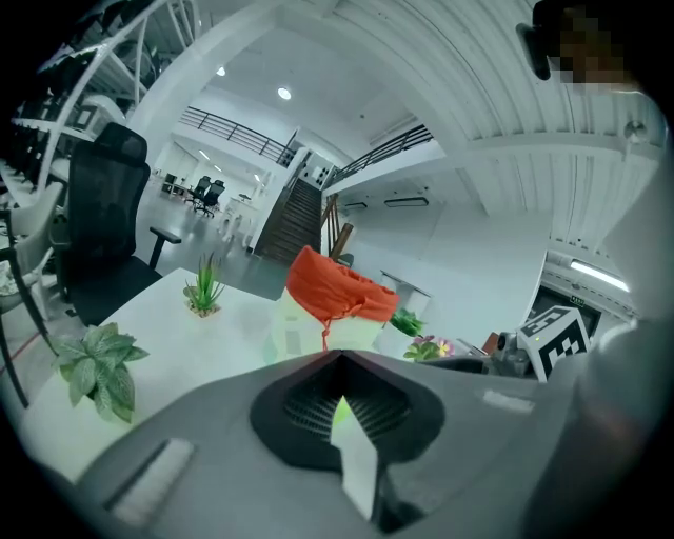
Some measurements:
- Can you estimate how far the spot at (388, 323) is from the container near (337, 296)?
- 0.33m
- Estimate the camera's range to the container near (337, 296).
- 0.18m
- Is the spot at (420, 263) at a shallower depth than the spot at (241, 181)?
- Yes
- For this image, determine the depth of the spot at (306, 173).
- 5.34m
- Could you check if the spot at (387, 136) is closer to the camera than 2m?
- No
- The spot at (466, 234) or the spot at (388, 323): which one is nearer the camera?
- The spot at (388, 323)
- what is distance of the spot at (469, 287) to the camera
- 1.90m
